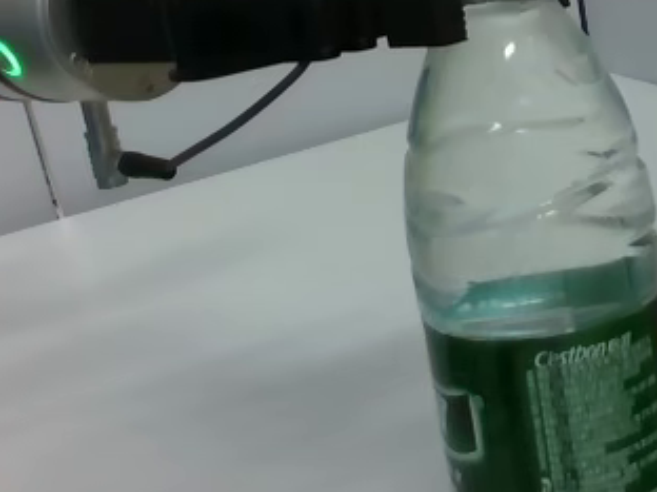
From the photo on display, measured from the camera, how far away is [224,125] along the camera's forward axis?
903 mm

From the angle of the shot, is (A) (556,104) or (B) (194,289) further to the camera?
(B) (194,289)

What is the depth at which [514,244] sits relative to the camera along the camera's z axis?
0.29 metres

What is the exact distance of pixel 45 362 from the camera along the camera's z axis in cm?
63.5

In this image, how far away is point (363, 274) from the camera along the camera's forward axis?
65.5cm

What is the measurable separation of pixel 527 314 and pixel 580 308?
12 mm

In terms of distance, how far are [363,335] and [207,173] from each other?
0.35m

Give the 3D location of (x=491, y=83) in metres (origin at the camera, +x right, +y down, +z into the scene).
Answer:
(0.037, -0.038, 0.291)

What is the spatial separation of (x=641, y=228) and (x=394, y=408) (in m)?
0.23

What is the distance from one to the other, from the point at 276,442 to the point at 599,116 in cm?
25.5

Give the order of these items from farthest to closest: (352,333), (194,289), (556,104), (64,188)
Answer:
(64,188) → (194,289) → (352,333) → (556,104)

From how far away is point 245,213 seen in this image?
0.79 meters

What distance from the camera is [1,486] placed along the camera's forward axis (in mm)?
524

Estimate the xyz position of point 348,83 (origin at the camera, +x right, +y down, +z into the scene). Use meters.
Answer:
(0.014, -0.117, 0.915)

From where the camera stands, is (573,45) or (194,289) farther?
(194,289)

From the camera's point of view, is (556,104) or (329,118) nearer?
(556,104)

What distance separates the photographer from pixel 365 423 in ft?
1.66

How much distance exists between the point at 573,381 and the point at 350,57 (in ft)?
2.09

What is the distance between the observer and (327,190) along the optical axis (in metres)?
0.80

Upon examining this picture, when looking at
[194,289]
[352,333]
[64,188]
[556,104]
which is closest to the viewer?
[556,104]

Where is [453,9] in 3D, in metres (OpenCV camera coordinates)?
(0.027, -0.052, 0.278)

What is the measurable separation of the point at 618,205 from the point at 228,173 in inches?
24.13

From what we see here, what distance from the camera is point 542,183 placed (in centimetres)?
29.0
